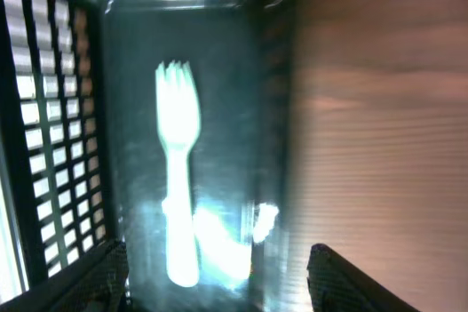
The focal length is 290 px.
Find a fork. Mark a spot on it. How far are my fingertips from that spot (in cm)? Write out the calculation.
Where the fingertips would meet: pixel (215, 264), depth ≈ 9.5 cm
Fork: pixel (176, 90), depth ≈ 19.6 cm
Forward = object depth - fingertip depth = 19.6 - 9.5 = 10.1 cm
Right of the fingertips ≈ -2.7 cm
Down from the fingertips ≈ -8.1 cm
Straight-line distance = √(forward² + right² + down²) = √(10.1² + (-2.7)² + (-8.1)²) = 13.2 cm
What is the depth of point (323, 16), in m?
0.177
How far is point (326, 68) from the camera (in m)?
0.184
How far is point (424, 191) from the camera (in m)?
0.196
